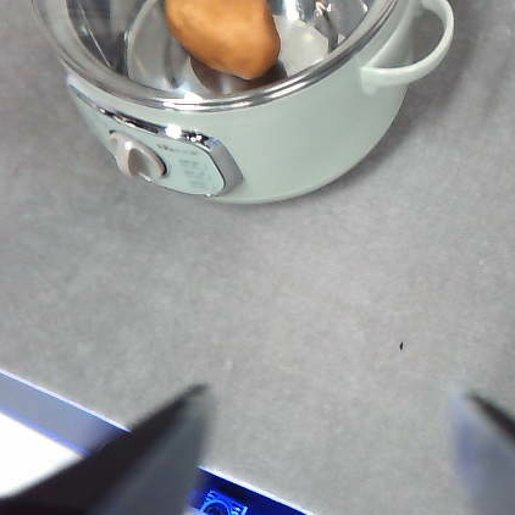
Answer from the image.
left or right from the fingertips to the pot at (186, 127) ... Left.
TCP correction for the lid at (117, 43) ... 164mm to the left; 95mm up.
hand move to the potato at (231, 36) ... 71mm to the left; 97mm up; 283mm forward.
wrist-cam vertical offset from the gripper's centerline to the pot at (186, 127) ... 45mm up.
